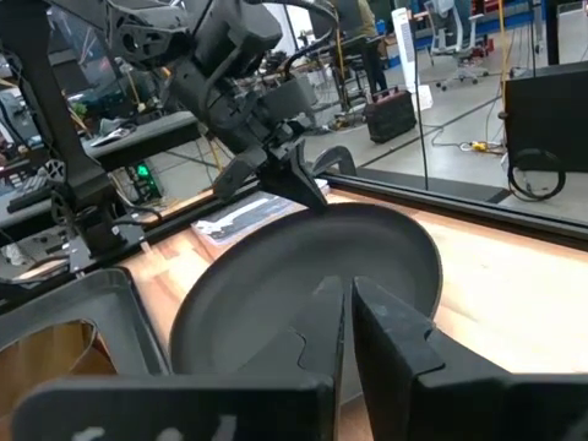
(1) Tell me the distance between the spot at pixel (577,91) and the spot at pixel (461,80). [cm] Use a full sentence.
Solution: As the crow flies, the spot at pixel (577,91) to the spot at pixel (461,80) is 334.9 cm.
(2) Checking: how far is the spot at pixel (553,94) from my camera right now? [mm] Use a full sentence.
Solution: Measured from the camera, the spot at pixel (553,94) is 1958 mm away.
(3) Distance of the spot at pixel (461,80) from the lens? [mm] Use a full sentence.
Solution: Seen from the camera, the spot at pixel (461,80) lies at a depth of 4947 mm.
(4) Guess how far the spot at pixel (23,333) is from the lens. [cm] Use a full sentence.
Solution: Along the camera's viewing axis, the spot at pixel (23,333) is 56.0 cm out.
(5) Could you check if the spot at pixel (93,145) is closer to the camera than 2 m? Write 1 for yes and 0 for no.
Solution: 1
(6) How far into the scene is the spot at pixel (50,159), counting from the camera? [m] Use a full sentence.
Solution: The distance from the camera to the spot at pixel (50,159) is 0.613 m.
